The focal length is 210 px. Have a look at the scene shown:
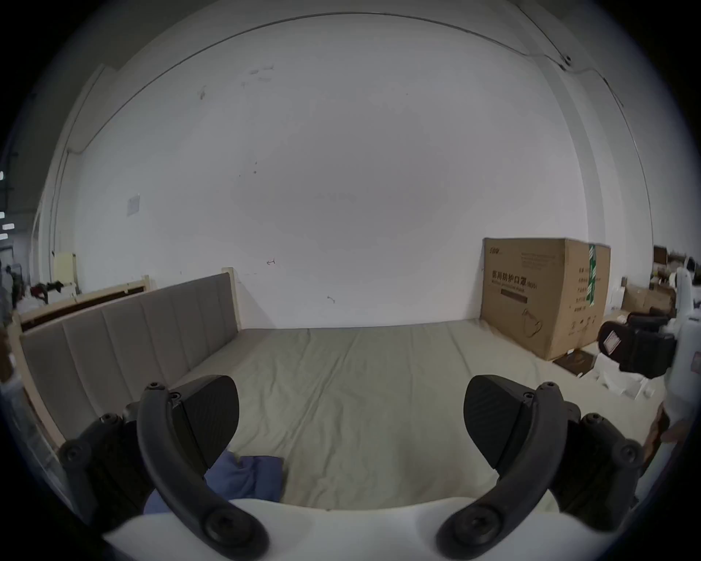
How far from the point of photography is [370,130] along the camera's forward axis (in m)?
0.982

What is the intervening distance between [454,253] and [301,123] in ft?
3.891

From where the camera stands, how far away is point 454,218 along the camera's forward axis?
1063 mm

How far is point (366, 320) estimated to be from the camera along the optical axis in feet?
3.797

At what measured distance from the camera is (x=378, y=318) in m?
1.156

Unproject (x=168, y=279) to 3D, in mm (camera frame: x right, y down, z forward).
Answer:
(-1311, -17, 1122)

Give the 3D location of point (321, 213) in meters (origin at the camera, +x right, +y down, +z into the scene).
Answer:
(-0.159, -0.363, 1.069)

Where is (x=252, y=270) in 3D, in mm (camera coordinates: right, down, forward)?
(-567, -62, 1117)

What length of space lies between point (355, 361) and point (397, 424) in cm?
35.1

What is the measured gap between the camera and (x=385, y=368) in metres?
0.712

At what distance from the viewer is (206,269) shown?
3.655ft

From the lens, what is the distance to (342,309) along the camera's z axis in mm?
1149

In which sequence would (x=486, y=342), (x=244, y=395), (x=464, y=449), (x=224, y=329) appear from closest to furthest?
(x=464, y=449)
(x=244, y=395)
(x=486, y=342)
(x=224, y=329)

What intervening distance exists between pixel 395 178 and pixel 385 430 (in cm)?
112.4

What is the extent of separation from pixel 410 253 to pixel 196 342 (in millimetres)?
1149

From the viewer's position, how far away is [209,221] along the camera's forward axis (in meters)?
1.067

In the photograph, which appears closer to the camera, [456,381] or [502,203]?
[456,381]

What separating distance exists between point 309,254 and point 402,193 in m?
0.605

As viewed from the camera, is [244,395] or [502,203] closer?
[244,395]

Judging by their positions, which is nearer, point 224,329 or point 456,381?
point 456,381

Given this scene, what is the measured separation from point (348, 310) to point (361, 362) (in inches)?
16.40

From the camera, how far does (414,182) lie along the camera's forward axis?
1034 millimetres

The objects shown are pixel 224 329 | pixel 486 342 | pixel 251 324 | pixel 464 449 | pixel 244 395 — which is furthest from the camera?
pixel 251 324
